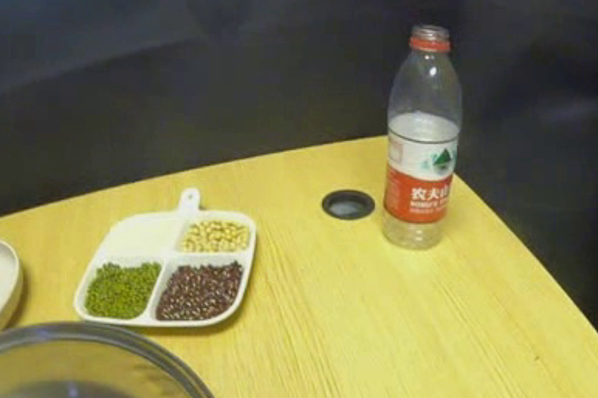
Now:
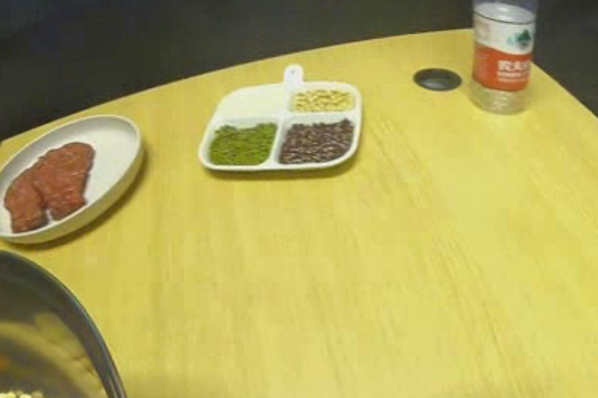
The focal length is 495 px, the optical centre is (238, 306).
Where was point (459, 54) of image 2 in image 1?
[374, 174]
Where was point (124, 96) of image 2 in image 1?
[16, 213]
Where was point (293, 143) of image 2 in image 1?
[174, 291]
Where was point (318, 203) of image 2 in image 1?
[193, 368]
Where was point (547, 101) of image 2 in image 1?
[468, 228]
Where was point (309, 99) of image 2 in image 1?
[201, 233]
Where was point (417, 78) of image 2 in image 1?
[325, 202]
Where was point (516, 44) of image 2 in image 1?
[433, 167]
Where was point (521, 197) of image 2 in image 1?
[424, 359]
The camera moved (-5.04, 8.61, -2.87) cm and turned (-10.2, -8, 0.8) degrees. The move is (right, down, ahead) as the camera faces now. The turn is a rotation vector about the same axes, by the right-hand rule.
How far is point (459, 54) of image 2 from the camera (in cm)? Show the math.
Same point in image 1: (374, 174)
Lens distortion: too large to triangulate
Estimated depth ≈ 51.9 cm
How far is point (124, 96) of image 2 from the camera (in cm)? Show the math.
Same point in image 1: (16, 213)
Lens distortion: too large to triangulate
Estimated depth ≈ 64.9 cm
